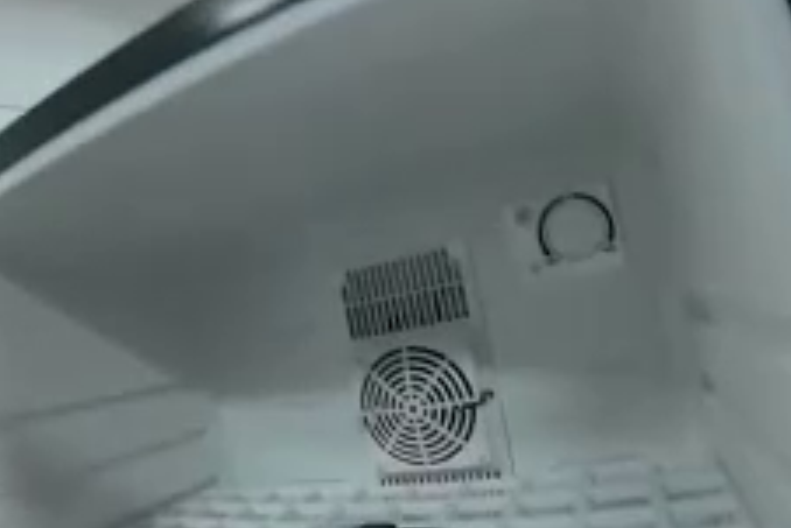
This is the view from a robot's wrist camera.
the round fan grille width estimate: 85 mm
